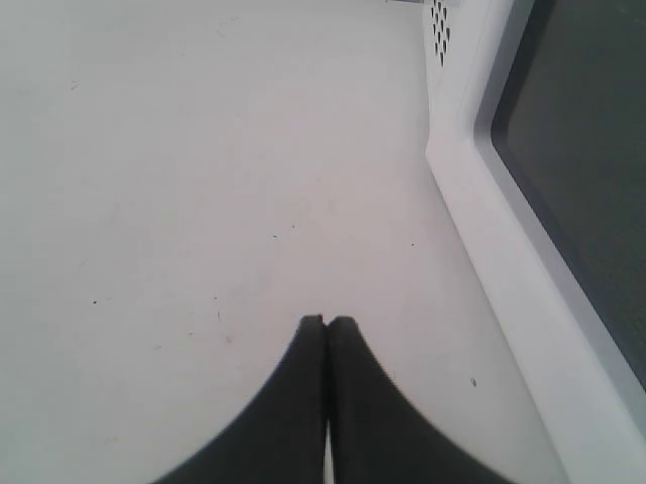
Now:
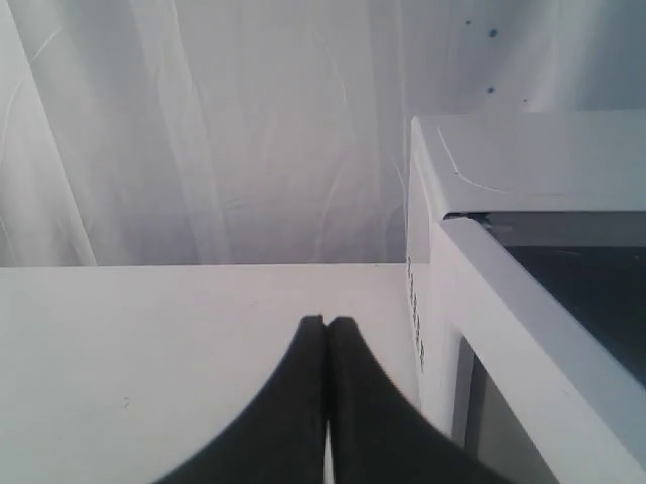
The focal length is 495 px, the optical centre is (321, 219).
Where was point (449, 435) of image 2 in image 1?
[475, 112]
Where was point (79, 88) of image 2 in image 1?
out of view
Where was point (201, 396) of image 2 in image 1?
[169, 89]
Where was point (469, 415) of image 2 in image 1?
[512, 77]
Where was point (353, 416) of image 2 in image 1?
on the gripper
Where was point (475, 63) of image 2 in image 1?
out of view
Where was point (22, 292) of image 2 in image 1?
out of view
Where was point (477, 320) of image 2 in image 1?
out of view
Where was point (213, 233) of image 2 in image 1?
out of view
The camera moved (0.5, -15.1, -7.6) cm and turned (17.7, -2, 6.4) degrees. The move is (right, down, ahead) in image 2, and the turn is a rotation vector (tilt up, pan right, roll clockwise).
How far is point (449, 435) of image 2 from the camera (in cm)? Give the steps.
Match in image 1: (475, 112)
Lens distortion: small
Corrected for the turn = (475, 112) rotated by (-17.7, 2, -6.4) degrees = (486, 249)
Parallax in y = 249 - 435 = -186 px
Pixels from centre = 249 - 219 = 30 px
Depth = (focal length * move down - pixels from centre * move ahead) / parallax = (495 * (-15.1) - 30 * (-7.6)) / (-186) = (-7474.5 - (-228)) / (-186) = -7246.5 / (-186) = 39.0 cm
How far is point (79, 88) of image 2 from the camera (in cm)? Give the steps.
Match in image 1: out of view, so can't triangulate
Estimated depth ~ 73.0 cm
